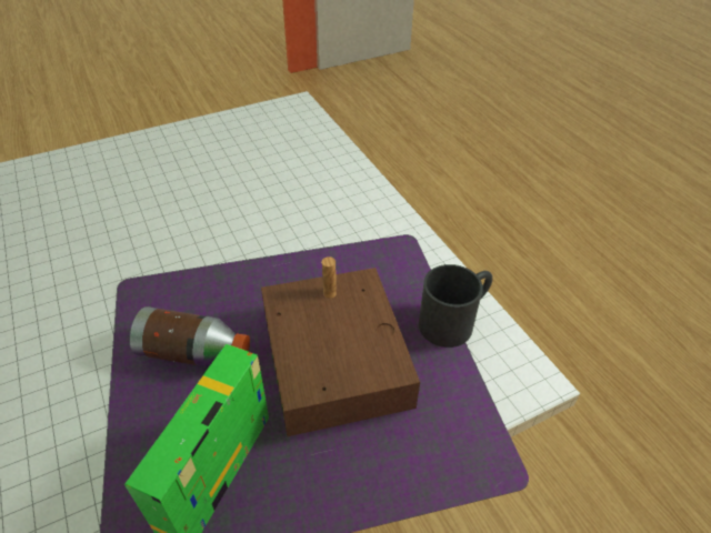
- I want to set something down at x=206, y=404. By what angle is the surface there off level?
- 0°
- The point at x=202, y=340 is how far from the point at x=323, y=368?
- 14 cm
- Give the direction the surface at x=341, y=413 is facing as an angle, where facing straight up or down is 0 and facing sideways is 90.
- 90°
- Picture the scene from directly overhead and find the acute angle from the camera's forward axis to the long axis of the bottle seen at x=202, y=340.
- 79°
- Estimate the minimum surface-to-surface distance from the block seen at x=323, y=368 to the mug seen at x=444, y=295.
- 4 cm
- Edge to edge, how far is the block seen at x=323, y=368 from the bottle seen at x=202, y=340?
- 2 cm
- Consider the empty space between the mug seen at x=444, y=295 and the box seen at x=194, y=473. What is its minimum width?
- 22 cm
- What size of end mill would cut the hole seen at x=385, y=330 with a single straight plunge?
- 2 cm
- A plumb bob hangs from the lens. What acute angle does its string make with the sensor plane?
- 45°
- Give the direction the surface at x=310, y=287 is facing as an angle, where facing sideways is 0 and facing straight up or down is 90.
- 90°
